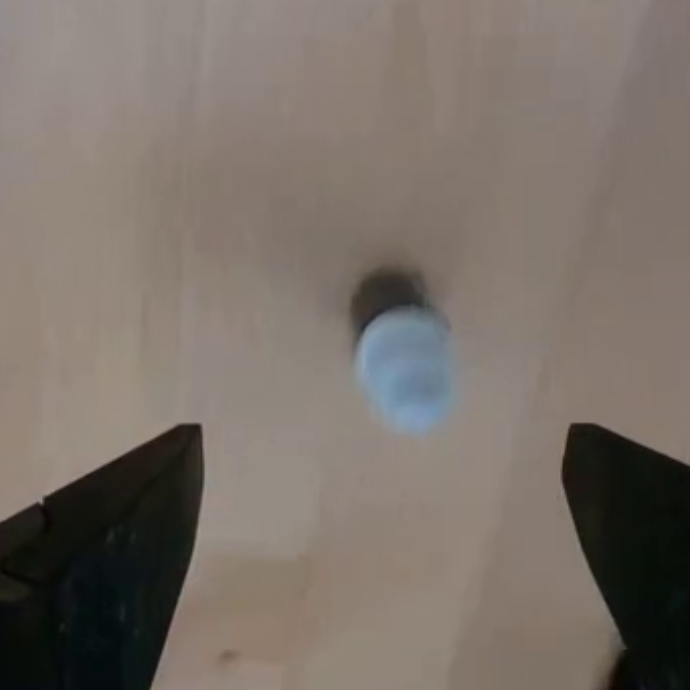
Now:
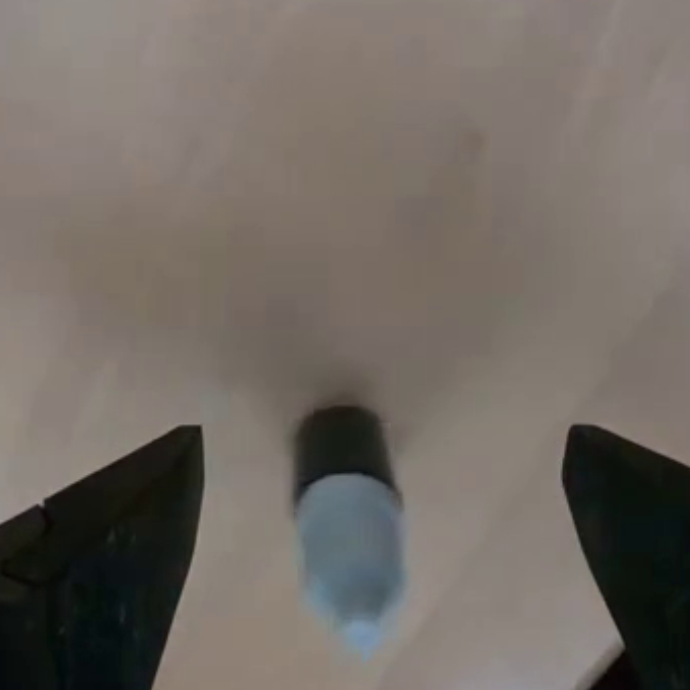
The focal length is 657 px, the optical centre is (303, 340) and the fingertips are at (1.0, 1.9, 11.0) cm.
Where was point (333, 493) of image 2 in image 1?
[385, 326]
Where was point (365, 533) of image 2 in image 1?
[414, 347]
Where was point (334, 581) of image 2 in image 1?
[392, 383]
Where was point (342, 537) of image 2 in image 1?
[397, 356]
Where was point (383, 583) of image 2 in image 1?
[435, 383]
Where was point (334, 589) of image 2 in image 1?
[393, 388]
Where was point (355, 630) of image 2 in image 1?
[409, 409]
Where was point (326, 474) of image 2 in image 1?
[376, 320]
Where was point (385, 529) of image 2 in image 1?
[433, 343]
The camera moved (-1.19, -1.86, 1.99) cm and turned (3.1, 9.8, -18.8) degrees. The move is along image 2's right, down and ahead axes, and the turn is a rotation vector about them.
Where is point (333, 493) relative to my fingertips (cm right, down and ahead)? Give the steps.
Match in image 1: (385, 326)
Lens distortion: small
With the camera's turn undone = (385, 326) rotated by (-3.1, -9.8, 18.8) degrees = (269, 370)
Shift in y = 370 - 493 = -123 px
Pixels from centre = 370 - 340 = 30 px
Depth = (focal length * move down - pixels from centre * move ahead) / shift = (657 * (-1.86) - 30 * 1.99) / (-123) = (-1222.02 - 59.7) / (-123) = -1281.72 / (-123) = 10.4 cm
Right of the camera = (x - centre x) * depth / focal length = (333 - 303) * 10.4 / 657 = 0.5 cm
Down from the camera = (y - centre y) * depth / focal length = (493 - 340) * 10.4 / 657 = 2.4 cm
From the fingertips = (right, down, depth) - fingertips = (0.5, 2.4, 10.4) - (1.0, 1.9, 11.0) = (-0.5, 0.5, -0.6) cm
Between the fingers? yes
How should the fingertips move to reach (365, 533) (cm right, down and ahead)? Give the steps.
Match in image 1: (414, 347)
Lens distortion: small
With the camera's turn undone = (414, 347) rotated by (-3.1, -9.8, 18.8) degrees = (289, 399)
Shift in y = 399 - 533 = -134 px
Pixels from centre = 399 - 340 = 59 px
Depth = (focal length * move down - pixels from centre * move ahead) / shift = (657 * (-1.86) - 59 * 1.99) / (-134) = (-1222.02 - 117.41) / (-134) = -1339.43 / (-134) = 10.0 cm
Right of the camera = (x - centre x) * depth / focal length = (365 - 303) * 10.0 / 657 = 0.9 cm
Down from the camera = (y - centre y) * depth / focal length = (533 - 340) * 10.0 / 657 = 2.9 cm
From the fingertips = (right, down, depth) - fingertips = (0.9, 2.9, 10.0) - (1.0, 1.9, 11.0) = (-0.1, 1.0, -1.0) cm
Between the fingers? yes
